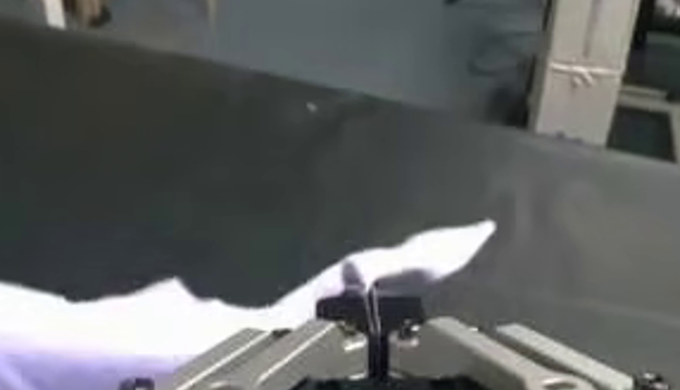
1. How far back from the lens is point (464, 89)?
2000 mm
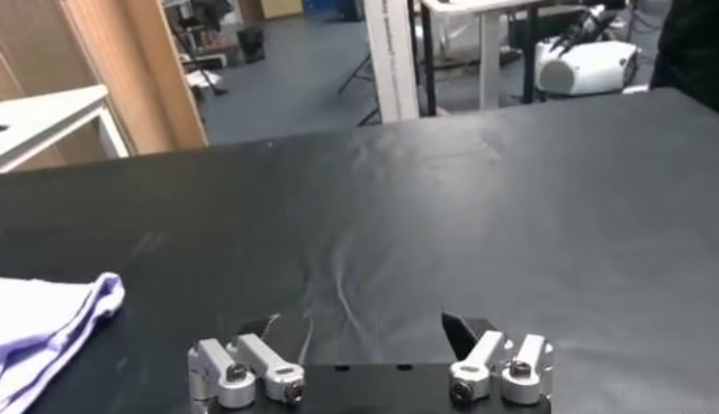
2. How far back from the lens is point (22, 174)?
671 mm
